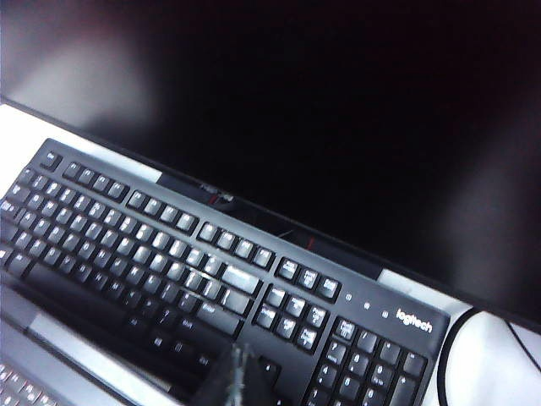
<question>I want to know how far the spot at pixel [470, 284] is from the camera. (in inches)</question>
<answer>8.5</answer>
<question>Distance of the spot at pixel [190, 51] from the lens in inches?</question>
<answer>6.6</answer>
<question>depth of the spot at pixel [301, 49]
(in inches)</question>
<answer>5.5</answer>
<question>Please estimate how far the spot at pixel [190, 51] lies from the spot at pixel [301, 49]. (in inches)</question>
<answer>2.2</answer>
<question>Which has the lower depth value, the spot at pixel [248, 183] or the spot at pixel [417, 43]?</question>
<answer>spot at pixel [417, 43]</answer>
